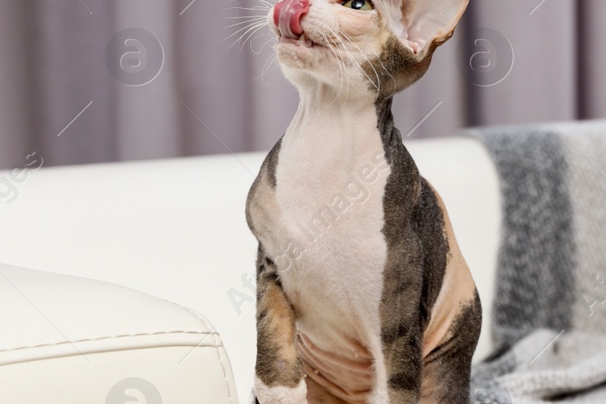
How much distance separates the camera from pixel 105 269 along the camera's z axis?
134 centimetres

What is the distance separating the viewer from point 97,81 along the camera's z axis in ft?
7.99

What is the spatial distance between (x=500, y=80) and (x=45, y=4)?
3.20 feet

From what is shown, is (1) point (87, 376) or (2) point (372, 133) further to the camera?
(2) point (372, 133)

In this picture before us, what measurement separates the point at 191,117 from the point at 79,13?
0.32 meters

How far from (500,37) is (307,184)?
1573 mm

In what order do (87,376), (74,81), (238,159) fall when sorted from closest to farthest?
(87,376)
(238,159)
(74,81)

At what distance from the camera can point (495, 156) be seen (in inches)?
64.3

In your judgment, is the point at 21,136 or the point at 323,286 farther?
the point at 21,136

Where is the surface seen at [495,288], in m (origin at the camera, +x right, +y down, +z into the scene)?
(0.27, 0.12, 1.59)

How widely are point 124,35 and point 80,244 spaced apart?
1082mm

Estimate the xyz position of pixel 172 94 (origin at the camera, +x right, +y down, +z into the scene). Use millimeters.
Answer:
(-269, -222, 2366)

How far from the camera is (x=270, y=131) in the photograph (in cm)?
235

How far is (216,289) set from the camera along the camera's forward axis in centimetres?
141

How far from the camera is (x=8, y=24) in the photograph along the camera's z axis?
2.44 meters

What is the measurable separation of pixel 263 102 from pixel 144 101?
0.80 feet

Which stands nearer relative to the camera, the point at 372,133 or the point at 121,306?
the point at 121,306

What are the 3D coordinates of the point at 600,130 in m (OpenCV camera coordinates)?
(0.44, -0.11, 1.69)

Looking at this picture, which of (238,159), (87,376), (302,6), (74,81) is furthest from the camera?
(74,81)

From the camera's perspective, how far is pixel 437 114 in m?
2.36

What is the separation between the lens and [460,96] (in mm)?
2388

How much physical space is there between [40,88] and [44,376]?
195 centimetres

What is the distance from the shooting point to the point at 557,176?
1624 mm
